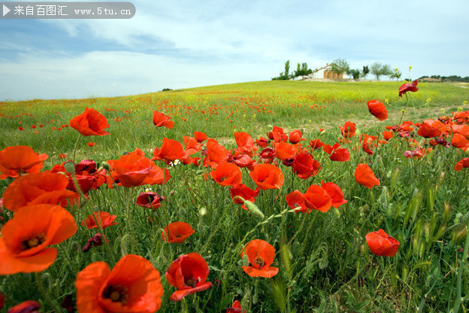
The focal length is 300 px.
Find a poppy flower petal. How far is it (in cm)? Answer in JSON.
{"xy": [189, 291], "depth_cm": 29.8}
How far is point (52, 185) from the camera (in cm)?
36.4
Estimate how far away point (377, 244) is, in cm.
43.5
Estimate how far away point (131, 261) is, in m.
0.286
